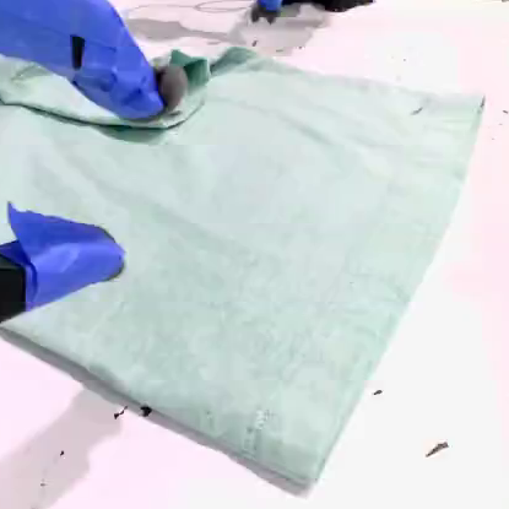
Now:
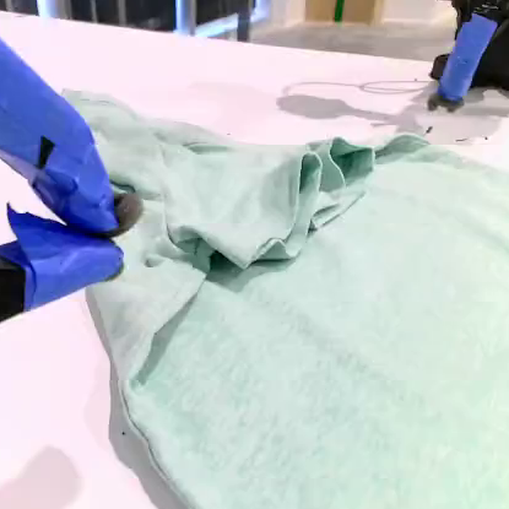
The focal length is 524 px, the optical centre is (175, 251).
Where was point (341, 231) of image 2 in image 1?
[186, 135]
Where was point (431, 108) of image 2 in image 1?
[254, 20]
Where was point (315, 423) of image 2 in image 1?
[171, 277]
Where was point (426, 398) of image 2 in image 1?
[251, 247]
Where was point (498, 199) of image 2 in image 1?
[308, 97]
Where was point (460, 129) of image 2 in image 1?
[280, 40]
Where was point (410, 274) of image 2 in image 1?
[240, 162]
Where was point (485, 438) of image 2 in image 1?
[291, 265]
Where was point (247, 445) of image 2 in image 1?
[119, 301]
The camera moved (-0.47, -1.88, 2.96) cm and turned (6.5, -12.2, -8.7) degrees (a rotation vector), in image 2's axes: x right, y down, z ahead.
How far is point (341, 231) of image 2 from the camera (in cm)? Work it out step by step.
Match in image 1: (186, 135)
Lens distortion: too large to triangulate
Estimated depth ≈ 23.7 cm
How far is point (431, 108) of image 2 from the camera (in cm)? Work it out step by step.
Match in image 1: (254, 20)
Lens distortion: too large to triangulate
Estimated depth ≈ 40.9 cm
